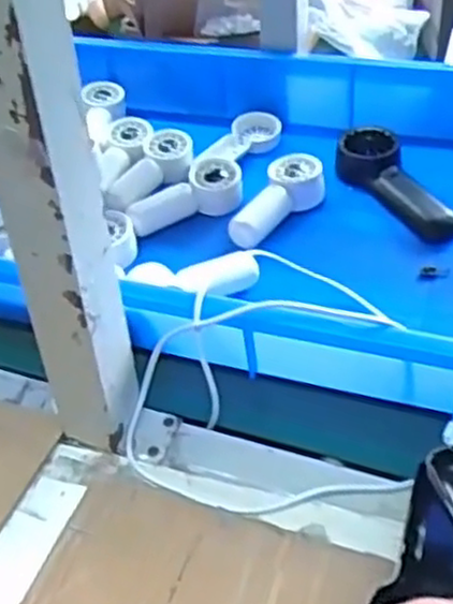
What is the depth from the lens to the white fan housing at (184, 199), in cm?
69.7
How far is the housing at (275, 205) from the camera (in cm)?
67.5
